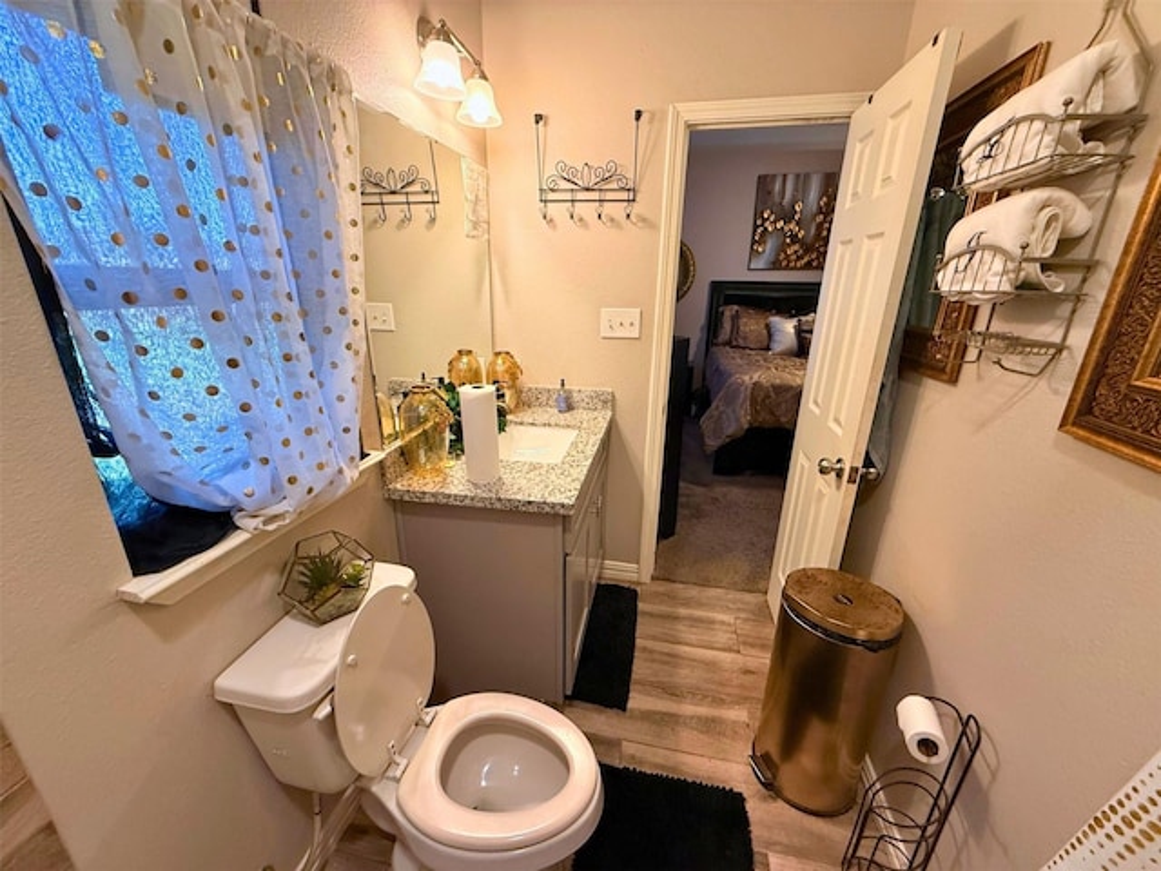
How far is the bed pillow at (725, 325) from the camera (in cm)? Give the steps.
Edges: (731, 304), (722, 346)
True span ≈ 41.8 cm
Apparent span = √((731 − 722)² + (346 − 304)²) = 43 px
Focal length ≈ 460 px
Distance from the camera = focal length × true span ÷ apparent span = 460 × 41.8 ÷ 43 = 447.2 cm
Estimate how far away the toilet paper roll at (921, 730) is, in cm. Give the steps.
Edges: (910, 694), (934, 765)
True span ≈ 16.0 cm
Apparent span = √((934 − 910)² + (765 − 694)²) = 75 px
Distance from the camera = focal length × true span ÷ apparent span = 460 × 16.0 ÷ 75 = 98.1 cm
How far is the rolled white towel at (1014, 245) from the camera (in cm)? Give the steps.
Edges: (943, 247), (1089, 229)
True span ≈ 28.3 cm
Apparent span = √((1089 − 943)² + (247 − 229)²) = 147 px
Distance from the camera = focal length × true span ÷ apparent span = 460 × 28.3 ÷ 147 = 88.6 cm
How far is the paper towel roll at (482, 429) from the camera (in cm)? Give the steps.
Edges: (477, 385), (484, 486)
True span ≈ 30.4 cm
Apparent span = √((484 − 477)² + (486 − 385)²) = 101 px
Distance from the camera = focal length × true span ÷ apparent span = 460 × 30.4 ÷ 101 = 138.5 cm
